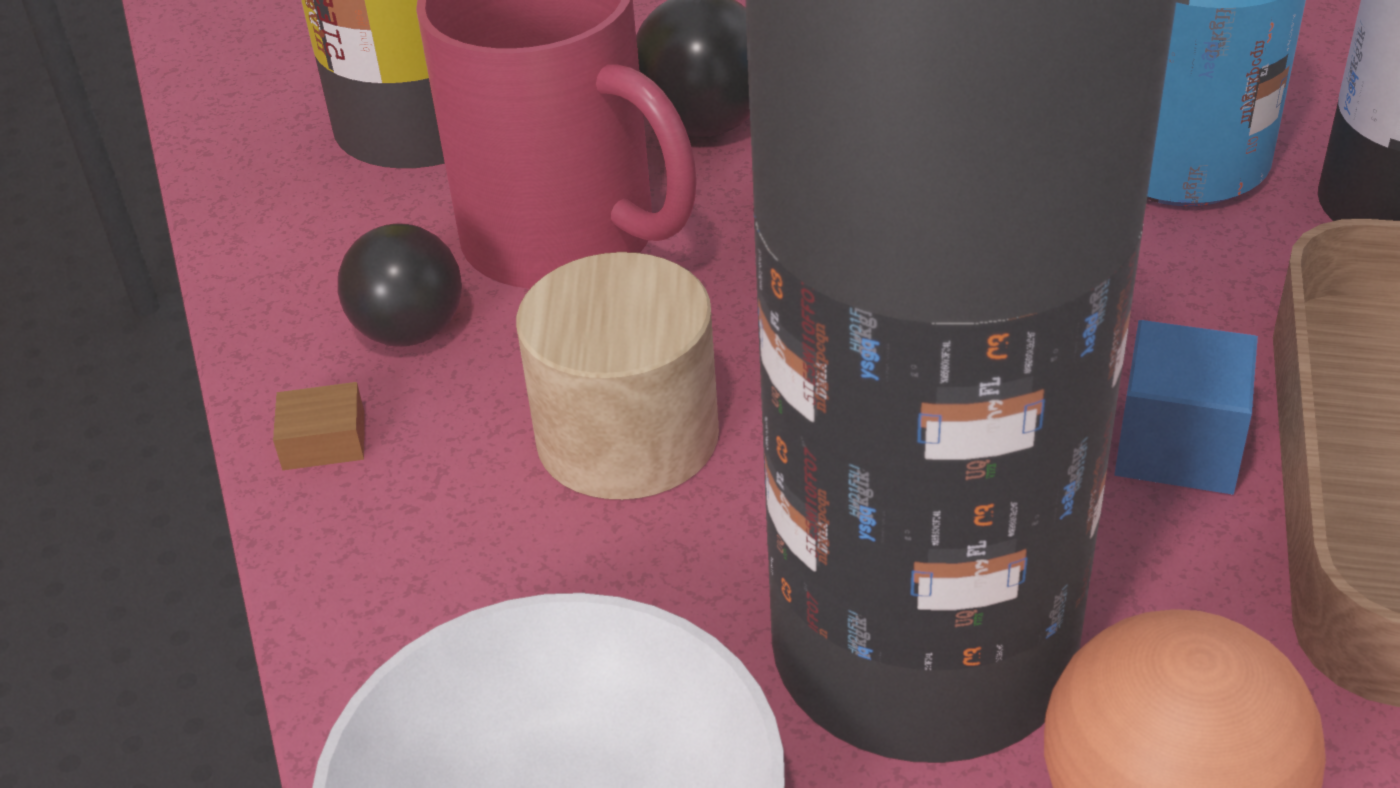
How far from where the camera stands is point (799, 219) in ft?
1.176

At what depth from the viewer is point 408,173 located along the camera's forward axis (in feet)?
2.236

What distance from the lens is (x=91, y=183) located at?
168.0 centimetres

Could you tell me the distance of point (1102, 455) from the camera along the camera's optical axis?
41.2 cm

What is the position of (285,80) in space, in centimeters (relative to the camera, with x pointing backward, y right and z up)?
(-73.9, -18.0, 13.6)

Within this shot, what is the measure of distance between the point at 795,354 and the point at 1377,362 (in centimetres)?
27.0

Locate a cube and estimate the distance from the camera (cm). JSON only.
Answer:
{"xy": [1187, 406], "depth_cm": 50.8}

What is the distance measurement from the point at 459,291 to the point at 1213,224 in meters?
0.277

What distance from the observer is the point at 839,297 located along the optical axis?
1.189 ft

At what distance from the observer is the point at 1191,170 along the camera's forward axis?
62.0 centimetres

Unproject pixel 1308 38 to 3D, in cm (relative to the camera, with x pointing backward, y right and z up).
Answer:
(-71.9, 25.7, 15.0)

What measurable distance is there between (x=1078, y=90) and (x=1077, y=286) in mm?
50

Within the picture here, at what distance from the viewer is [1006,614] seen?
1.385ft

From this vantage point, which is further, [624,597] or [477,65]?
[477,65]

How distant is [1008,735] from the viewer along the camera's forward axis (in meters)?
0.459

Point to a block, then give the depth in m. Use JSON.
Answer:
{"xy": [319, 426], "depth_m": 0.553}

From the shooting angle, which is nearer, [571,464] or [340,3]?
[571,464]

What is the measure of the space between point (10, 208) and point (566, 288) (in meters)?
1.614
